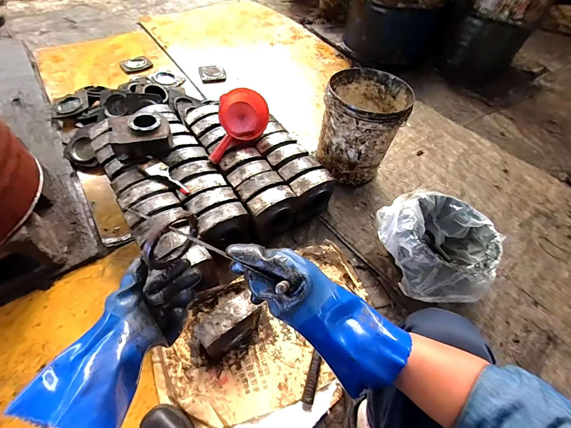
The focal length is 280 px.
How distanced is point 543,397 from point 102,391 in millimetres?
446

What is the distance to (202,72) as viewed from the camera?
1.505m

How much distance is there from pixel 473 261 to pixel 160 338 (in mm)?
872

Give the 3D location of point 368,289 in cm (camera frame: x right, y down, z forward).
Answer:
(26.4, 24.0, 88.7)

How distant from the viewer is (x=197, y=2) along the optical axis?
206.2 cm

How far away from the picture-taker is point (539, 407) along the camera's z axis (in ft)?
0.858

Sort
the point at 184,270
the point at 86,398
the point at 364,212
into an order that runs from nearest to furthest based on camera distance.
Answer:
the point at 86,398
the point at 184,270
the point at 364,212

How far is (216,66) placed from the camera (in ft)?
4.976

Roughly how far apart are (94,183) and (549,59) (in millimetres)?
2326

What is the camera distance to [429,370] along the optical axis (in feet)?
1.003

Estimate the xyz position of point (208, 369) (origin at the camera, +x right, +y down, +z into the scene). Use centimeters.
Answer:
(-20.5, 41.3, 73.8)

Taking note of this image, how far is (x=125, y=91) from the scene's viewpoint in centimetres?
114.2

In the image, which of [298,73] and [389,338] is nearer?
[389,338]

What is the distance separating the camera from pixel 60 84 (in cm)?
137.4

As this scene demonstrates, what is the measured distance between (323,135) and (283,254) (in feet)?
2.611

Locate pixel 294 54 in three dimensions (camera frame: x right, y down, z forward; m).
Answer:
(0.051, -0.954, 1.667)

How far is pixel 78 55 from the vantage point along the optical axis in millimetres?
1528

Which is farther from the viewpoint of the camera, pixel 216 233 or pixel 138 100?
pixel 138 100

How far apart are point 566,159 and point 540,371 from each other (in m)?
0.825

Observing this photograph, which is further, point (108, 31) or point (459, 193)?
point (108, 31)

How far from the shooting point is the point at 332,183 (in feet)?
3.149

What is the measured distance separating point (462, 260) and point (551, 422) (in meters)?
0.703

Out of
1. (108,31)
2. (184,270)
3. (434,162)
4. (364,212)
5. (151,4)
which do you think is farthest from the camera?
(151,4)
